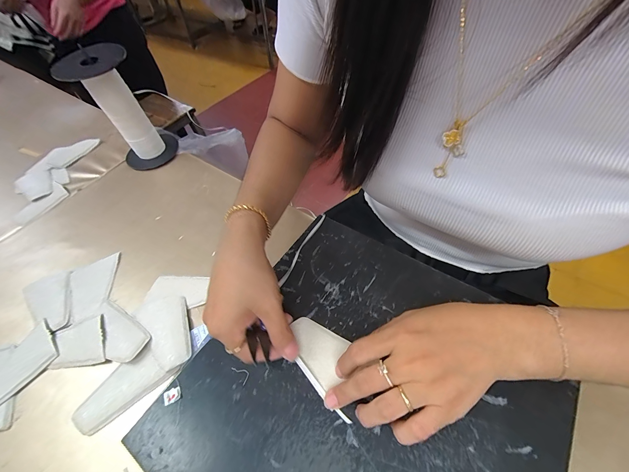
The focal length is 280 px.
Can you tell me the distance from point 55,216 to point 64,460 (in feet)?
1.177

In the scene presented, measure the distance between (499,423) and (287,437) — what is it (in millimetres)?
174

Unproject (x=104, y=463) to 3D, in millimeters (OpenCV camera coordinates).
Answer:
(-184, 200, 246)

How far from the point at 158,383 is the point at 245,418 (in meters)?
0.108

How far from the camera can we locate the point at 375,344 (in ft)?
0.730

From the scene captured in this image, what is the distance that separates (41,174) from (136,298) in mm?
377

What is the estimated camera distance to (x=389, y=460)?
8.69 inches

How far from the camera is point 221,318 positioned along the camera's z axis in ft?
0.745

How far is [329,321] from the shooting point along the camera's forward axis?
0.291 metres

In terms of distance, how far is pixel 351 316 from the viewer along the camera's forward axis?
0.294 metres

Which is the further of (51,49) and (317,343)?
(51,49)

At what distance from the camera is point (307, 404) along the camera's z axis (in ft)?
0.812

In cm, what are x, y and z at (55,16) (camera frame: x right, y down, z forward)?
(-77.2, -65.5, 83.8)

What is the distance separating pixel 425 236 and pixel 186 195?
0.371 meters

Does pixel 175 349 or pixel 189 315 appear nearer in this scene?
pixel 175 349

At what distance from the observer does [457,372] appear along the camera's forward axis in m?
0.202

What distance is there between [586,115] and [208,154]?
58.0 cm

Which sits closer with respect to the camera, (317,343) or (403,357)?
(403,357)

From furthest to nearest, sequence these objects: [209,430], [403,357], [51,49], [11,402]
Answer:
[51,49]
[11,402]
[209,430]
[403,357]

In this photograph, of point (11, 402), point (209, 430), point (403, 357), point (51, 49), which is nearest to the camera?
point (403, 357)

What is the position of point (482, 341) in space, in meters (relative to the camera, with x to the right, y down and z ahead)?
(0.125, 0.079, 0.209)

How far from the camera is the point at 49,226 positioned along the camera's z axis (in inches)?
17.16

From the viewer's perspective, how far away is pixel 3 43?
2.668 feet
